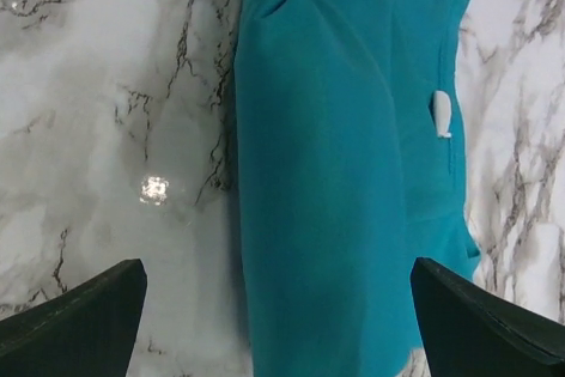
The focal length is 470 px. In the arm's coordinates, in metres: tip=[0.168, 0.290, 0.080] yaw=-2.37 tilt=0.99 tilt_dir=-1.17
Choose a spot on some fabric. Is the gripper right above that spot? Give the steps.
Fabric: at (352, 184)
Where the gripper would land: (208, 257)
Offset right in the picture ≈ 0.034 m
Offset up in the picture ≈ 0.028 m
Picture right, in the arm's axes = (cos(yaw), sin(yaw)) = (cos(-2.37), sin(-2.37)) = (-0.717, -0.697)
Picture up, in the arm's axes = (-sin(yaw), cos(yaw)) = (0.697, -0.717)
Move = offset right × picture right + offset up × picture up = 0.034 × (-0.717, -0.697) + 0.028 × (0.697, -0.717) = (-0.005, -0.044) m
Goal = tip + move = (0.168, 0.290) + (-0.005, -0.044) = (0.163, 0.246) m
Length of the move = √((-0.005)² + (-0.044)²) = 0.044 m
Lined up (within 0.02 m)? 0.044 ≥ 0.02, so no
